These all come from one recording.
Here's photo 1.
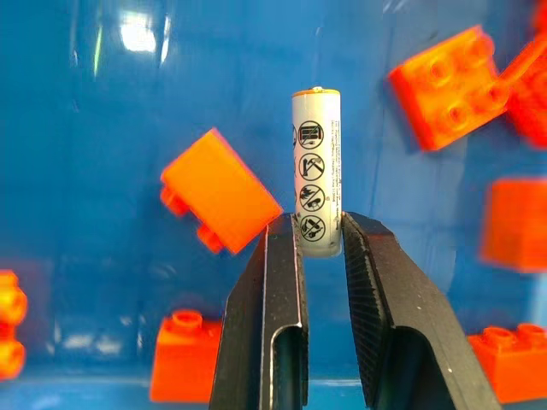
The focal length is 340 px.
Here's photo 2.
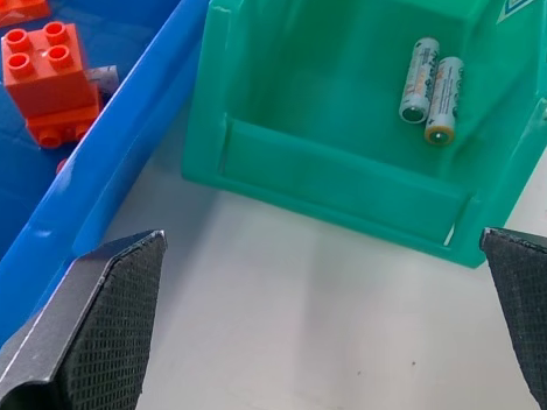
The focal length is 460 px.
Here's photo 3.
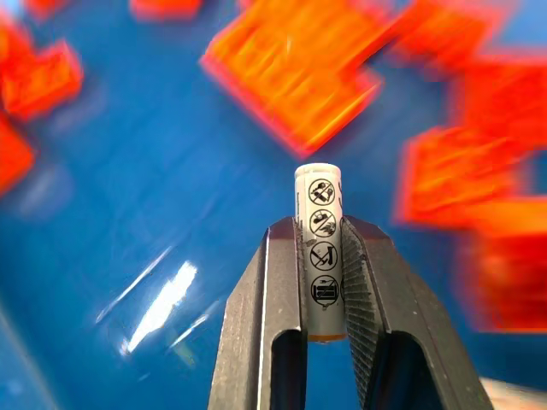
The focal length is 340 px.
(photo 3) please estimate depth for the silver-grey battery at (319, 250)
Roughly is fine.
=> 9 centimeters, roughly.
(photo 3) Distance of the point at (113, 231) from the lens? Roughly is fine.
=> Depth: 15 centimeters.
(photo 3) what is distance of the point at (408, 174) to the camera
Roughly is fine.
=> Approximately 13 centimeters.
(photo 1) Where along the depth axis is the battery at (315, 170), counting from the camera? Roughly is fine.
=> 10 centimeters or so.
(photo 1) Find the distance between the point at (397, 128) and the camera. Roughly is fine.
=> It's 14 centimeters away.
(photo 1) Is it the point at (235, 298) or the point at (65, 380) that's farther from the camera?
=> The point at (65, 380) is the more distant one.
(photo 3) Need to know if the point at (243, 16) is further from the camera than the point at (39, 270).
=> yep
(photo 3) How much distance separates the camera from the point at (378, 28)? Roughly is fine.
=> About 15 centimeters from the camera.
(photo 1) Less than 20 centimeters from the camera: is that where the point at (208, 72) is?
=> yep
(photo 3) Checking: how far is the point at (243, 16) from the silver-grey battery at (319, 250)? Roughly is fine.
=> 14 centimeters or so.
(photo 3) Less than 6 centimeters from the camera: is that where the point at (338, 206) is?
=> nope
